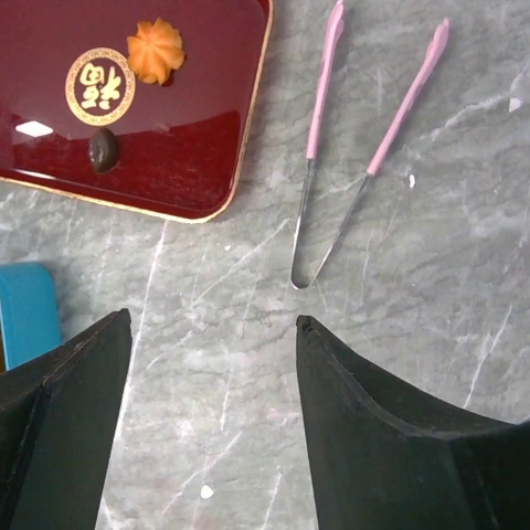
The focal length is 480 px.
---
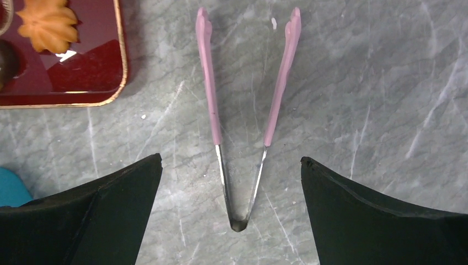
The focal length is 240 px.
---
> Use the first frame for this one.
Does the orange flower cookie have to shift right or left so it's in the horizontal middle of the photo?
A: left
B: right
B
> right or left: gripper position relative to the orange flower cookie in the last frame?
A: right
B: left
A
